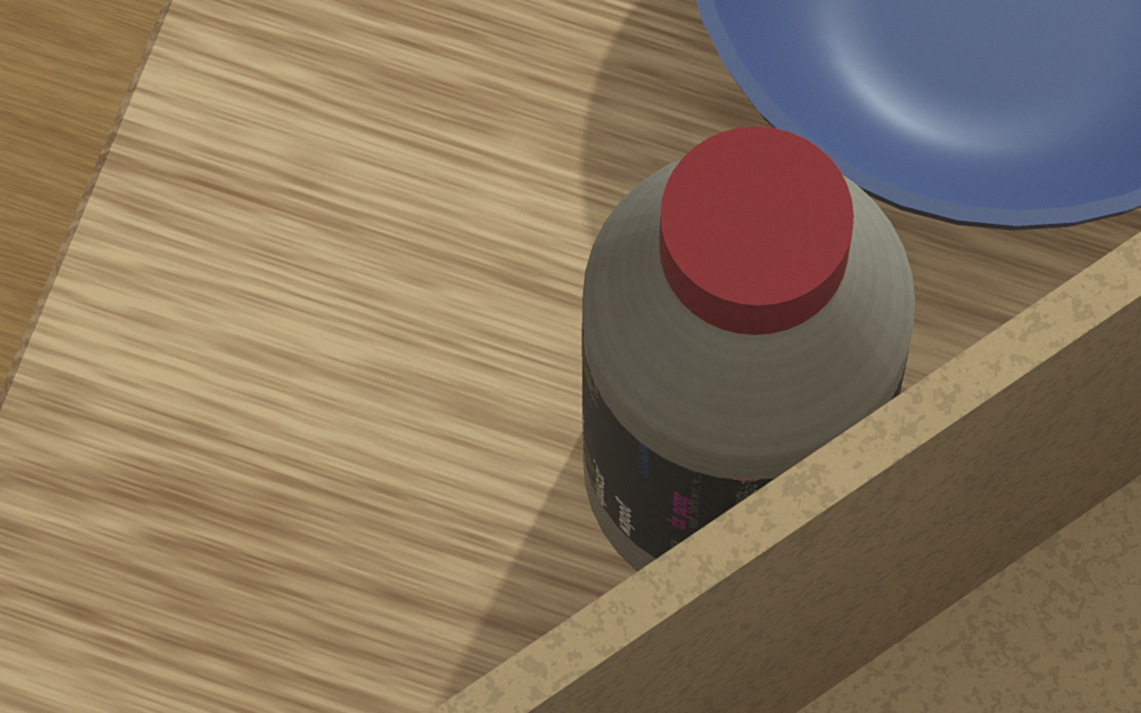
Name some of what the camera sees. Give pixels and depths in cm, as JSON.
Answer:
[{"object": "bottle", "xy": [732, 331], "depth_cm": 64.5}]

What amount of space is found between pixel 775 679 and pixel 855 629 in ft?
0.057

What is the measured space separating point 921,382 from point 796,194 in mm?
37

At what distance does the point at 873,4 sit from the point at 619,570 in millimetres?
120

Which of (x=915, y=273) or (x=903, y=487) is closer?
(x=903, y=487)

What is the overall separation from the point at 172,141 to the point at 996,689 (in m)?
0.185

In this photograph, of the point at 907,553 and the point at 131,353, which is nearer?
the point at 907,553

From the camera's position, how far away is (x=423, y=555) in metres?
0.743

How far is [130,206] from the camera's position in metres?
0.767

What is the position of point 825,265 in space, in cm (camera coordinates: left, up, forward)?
(-3.9, 1.4, 63.5)

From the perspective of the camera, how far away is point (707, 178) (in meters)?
0.641

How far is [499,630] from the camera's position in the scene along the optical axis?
0.738m

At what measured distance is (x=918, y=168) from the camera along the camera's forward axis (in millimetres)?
758

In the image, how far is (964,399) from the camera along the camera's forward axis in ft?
2.052

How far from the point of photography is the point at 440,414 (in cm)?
75.2

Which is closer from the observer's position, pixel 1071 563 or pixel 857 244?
pixel 857 244

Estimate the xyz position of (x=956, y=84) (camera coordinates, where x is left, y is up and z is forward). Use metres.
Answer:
(-0.072, 0.051, 0.771)

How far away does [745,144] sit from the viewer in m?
0.643
